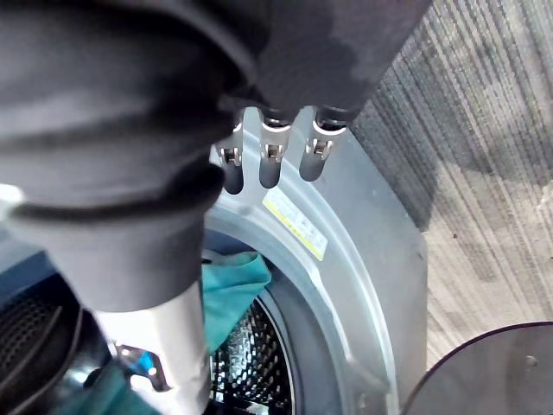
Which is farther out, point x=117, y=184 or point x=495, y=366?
Point x=495, y=366 is further.
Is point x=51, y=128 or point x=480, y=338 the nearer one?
That's point x=51, y=128.
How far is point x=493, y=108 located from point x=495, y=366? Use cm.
About 30.4 cm apart.
